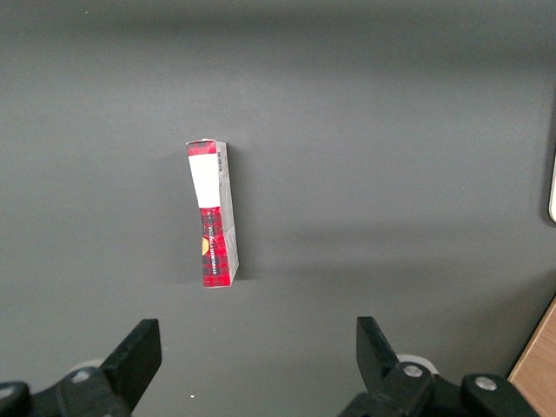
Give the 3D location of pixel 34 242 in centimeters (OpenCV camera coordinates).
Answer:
(-39.4, 4.8, 53.6)

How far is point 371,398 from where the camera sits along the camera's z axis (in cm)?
8.2

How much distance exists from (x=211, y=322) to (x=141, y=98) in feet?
1.221

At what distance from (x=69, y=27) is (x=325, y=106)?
381 millimetres

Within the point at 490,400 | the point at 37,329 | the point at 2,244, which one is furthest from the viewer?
the point at 37,329

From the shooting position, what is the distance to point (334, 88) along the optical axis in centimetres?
49.3

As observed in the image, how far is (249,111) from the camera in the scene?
499 mm

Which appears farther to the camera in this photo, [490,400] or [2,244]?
[2,244]

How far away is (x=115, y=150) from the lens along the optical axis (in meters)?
0.508

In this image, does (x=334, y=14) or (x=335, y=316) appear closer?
(x=334, y=14)

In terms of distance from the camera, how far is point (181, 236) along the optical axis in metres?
0.537

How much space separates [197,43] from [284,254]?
34.1cm

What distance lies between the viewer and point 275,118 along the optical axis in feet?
1.643

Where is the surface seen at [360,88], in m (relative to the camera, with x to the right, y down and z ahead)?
(0.117, -0.183, 0.493)

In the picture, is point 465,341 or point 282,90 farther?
point 465,341

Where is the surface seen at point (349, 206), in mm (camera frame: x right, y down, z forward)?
(109, -11, 529)

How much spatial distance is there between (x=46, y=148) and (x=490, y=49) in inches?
26.48

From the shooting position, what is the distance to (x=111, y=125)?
0.501 meters

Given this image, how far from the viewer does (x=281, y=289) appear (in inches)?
21.93

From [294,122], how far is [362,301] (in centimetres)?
31.3

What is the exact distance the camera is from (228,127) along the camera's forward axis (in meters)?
0.503

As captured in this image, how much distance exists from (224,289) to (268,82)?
34.7cm

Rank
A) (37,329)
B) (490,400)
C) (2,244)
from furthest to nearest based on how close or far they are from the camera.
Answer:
(37,329) → (2,244) → (490,400)
